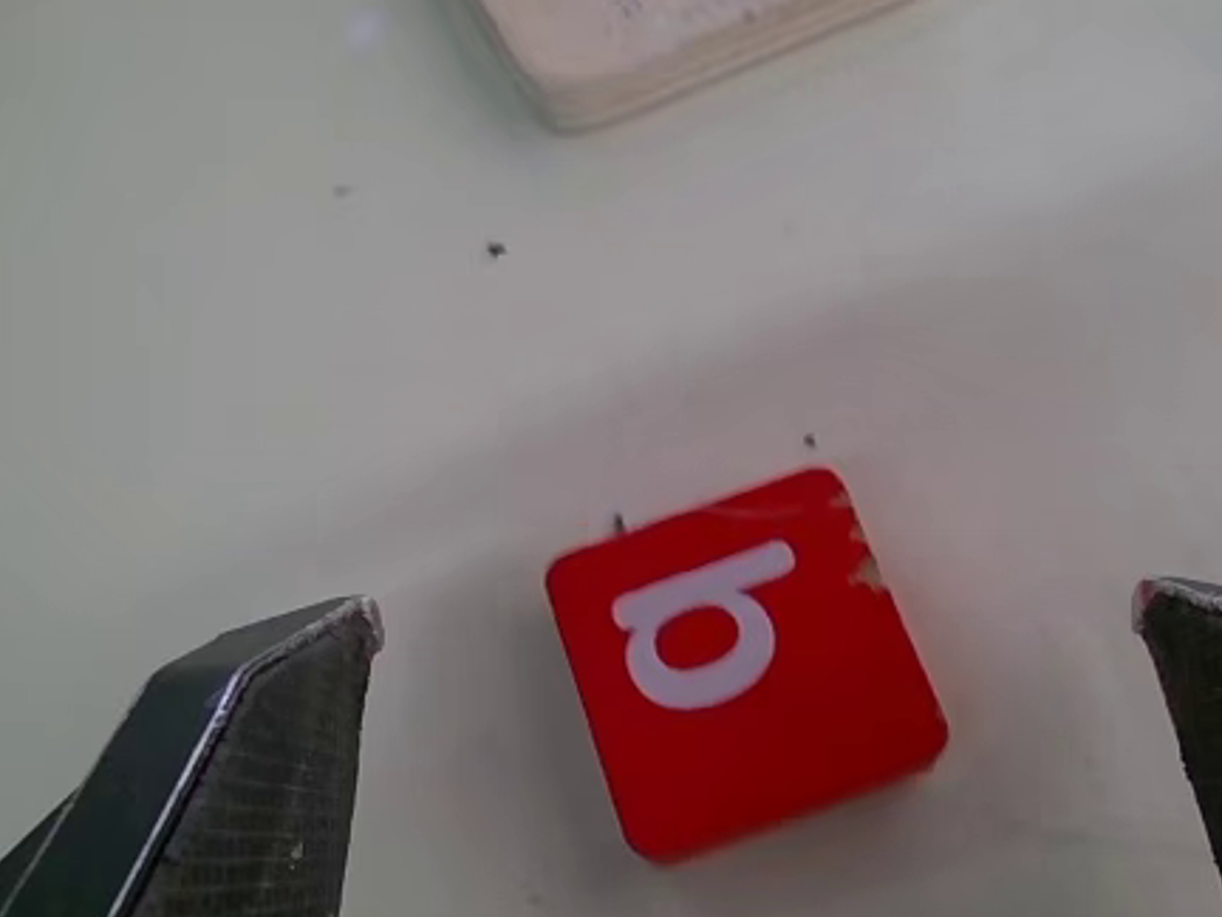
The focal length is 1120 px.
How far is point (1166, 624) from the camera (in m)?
0.094
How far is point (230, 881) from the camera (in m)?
0.069
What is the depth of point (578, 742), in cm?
11.5
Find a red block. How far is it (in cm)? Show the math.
Location: (751, 677)
Opposite edges: (692, 513), (799, 817)
Size in the image = sqrt((799 - 692)^2 + (817 - 513)^2) = 322 px
True size ≈ 3.2 cm
Depth = focal length * true size / size in the image = 1120 * 3.2 / 322 = 11.1 cm
